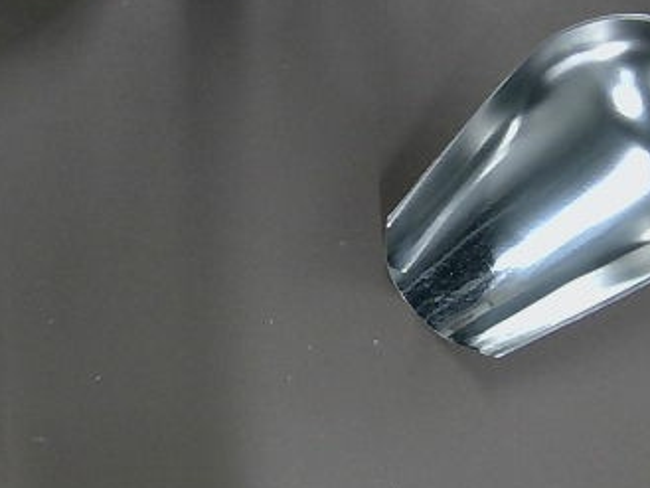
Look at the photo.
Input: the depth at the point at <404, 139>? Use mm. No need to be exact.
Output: 379 mm
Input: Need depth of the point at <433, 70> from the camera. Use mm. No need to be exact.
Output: 380 mm
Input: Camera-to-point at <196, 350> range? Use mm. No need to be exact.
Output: 374 mm
